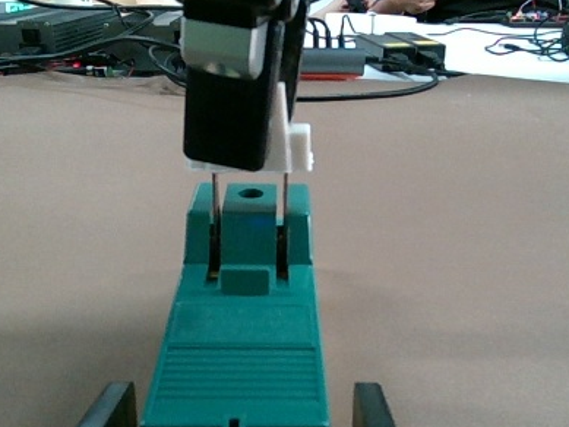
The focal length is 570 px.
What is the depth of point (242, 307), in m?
0.165
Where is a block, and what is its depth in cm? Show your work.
Pixel: (237, 385)
Edges: (160, 350), (322, 350)
Size in pixels = 322 - 160 = 162 px
Physical size: about 4.2 cm
Depth = focal length * physical size / size in pixels = 570 * 4.2 / 162 = 14.8 cm
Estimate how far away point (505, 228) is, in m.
0.285
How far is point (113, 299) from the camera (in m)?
0.225
